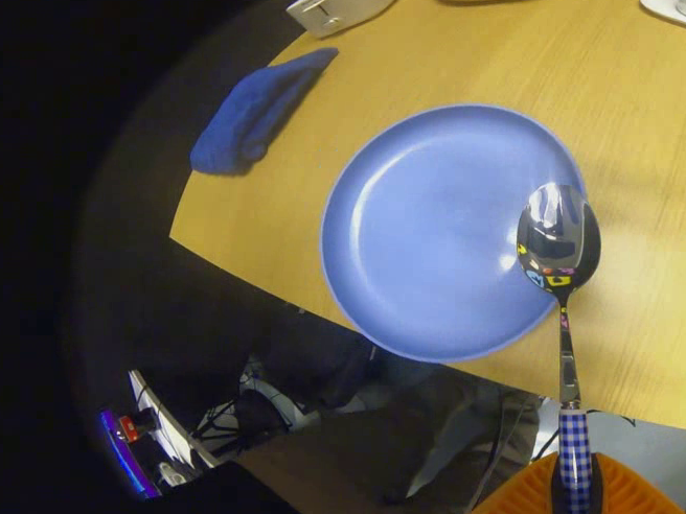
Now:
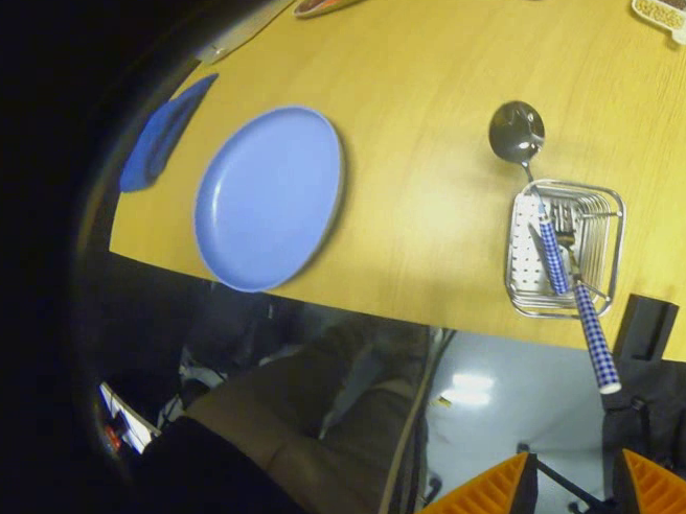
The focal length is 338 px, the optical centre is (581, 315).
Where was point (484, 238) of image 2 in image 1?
out of view
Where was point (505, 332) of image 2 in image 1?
out of view
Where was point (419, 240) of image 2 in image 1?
[661, 319]
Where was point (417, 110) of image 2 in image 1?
[656, 149]
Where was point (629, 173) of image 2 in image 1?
out of view
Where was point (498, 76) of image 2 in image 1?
out of view
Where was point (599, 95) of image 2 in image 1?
out of view
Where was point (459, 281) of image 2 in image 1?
out of view
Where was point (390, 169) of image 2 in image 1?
[627, 220]
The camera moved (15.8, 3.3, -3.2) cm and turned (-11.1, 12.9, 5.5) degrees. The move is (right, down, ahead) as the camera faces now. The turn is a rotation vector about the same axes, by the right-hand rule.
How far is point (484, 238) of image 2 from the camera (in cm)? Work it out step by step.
Match in image 1: out of view, so can't triangulate
Depth ~ 31.1 cm
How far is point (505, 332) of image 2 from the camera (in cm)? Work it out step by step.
Match in image 1: out of view, so can't triangulate
Depth ~ 34.6 cm
